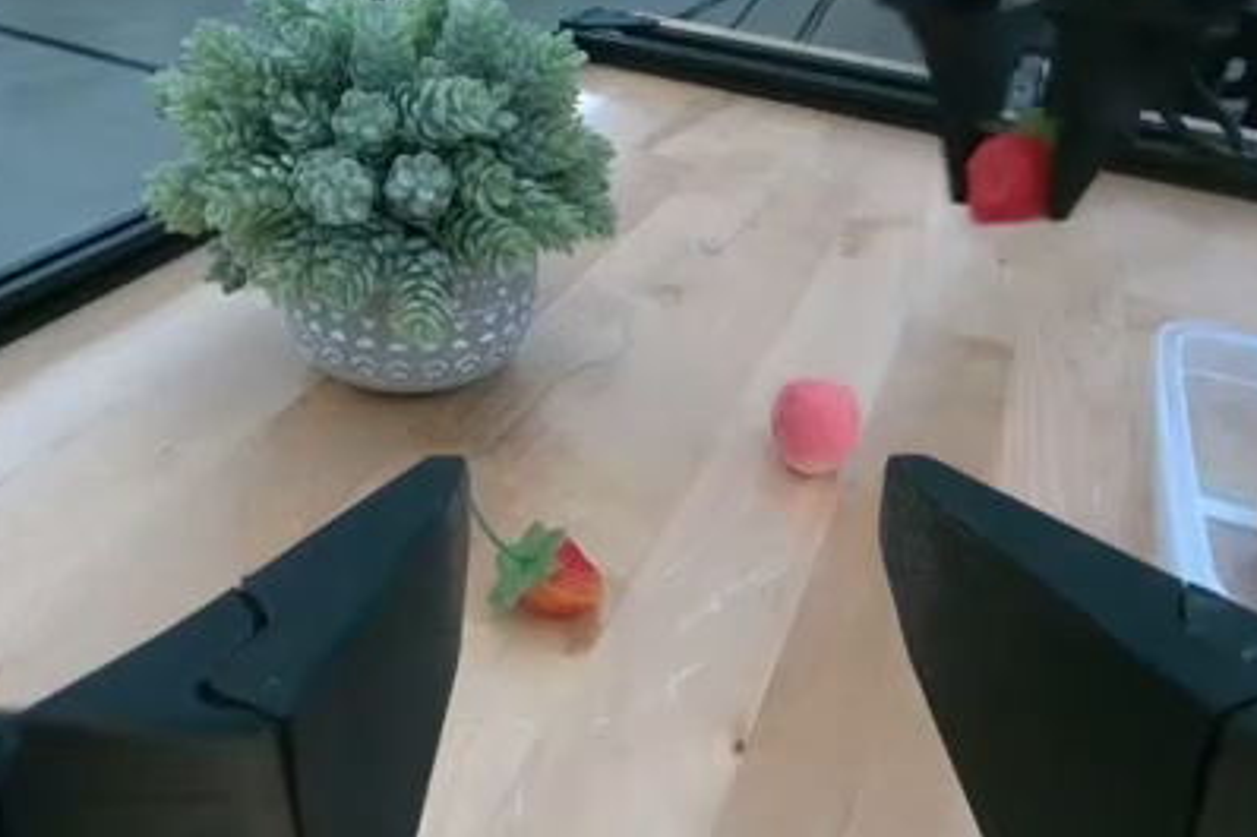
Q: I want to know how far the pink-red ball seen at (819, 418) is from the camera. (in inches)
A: 13.4 in from the camera.
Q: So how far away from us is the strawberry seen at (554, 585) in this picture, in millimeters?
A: Its depth is about 277 mm.
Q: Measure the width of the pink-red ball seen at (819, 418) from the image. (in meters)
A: Close to 0.029 m.
